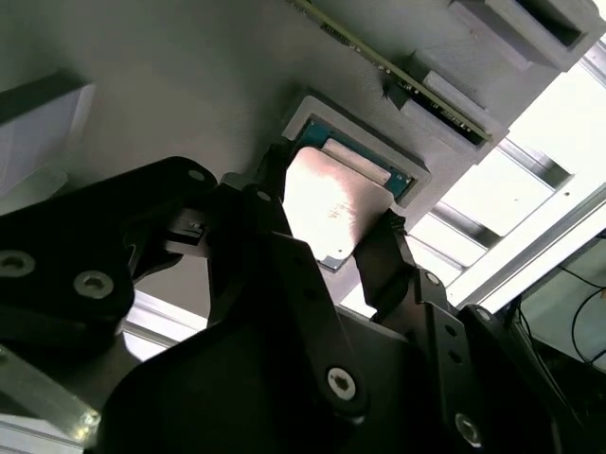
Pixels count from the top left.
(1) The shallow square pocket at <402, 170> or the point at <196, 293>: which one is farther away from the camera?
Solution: The point at <196, 293>.
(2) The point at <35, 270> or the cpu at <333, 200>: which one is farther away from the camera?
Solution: The cpu at <333, 200>.
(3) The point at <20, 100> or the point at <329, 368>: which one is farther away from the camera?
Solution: The point at <20, 100>.
